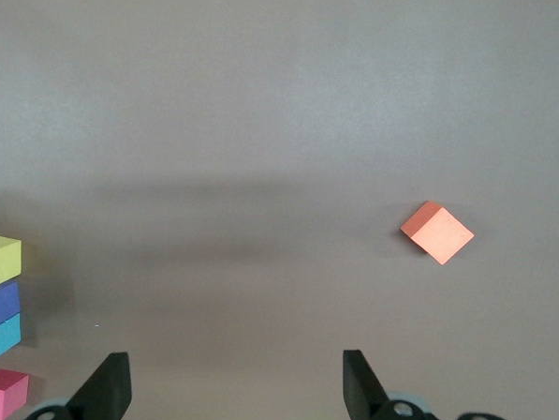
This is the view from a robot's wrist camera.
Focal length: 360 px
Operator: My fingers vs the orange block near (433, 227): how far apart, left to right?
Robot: 25 centimetres to the right
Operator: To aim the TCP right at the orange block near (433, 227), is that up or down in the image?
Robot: up
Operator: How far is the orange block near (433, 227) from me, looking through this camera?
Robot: 50 centimetres
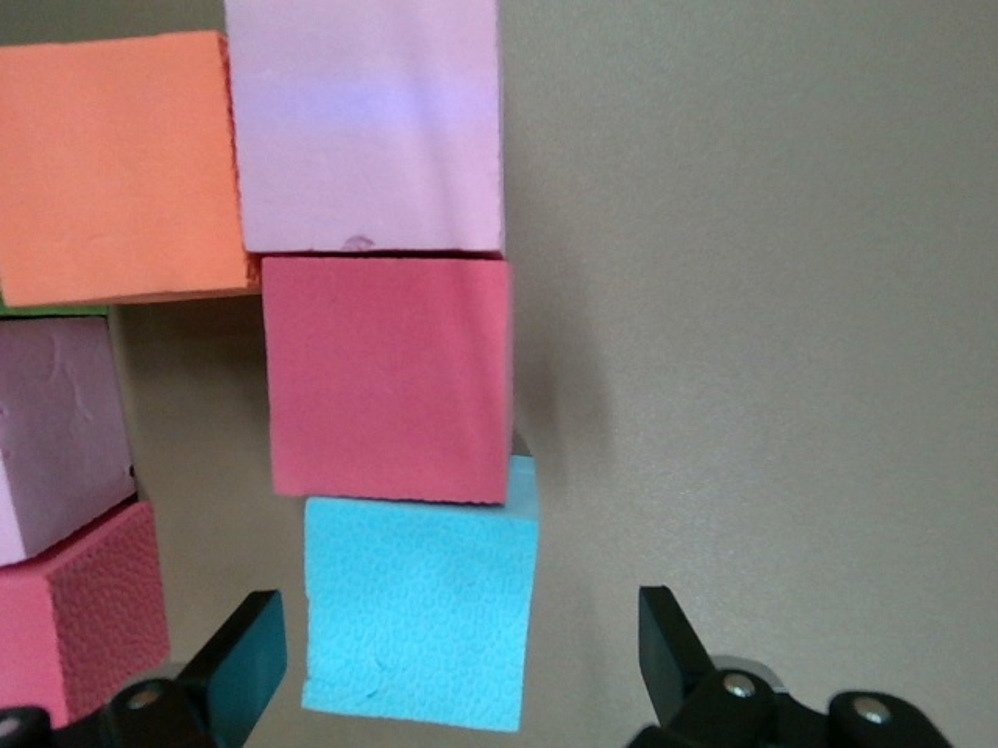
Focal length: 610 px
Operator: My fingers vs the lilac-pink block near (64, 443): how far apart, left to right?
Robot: 12 centimetres to the left
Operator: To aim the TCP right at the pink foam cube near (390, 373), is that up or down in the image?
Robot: up
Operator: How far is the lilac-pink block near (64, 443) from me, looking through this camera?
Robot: 18 centimetres
